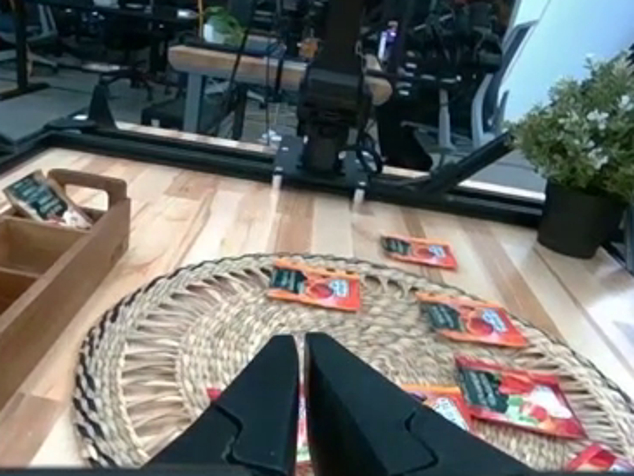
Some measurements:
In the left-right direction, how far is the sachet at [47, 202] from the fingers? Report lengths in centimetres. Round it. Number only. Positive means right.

-19

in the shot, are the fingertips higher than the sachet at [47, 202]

no

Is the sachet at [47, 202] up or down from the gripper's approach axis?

down

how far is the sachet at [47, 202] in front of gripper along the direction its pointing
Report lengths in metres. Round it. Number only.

0.39

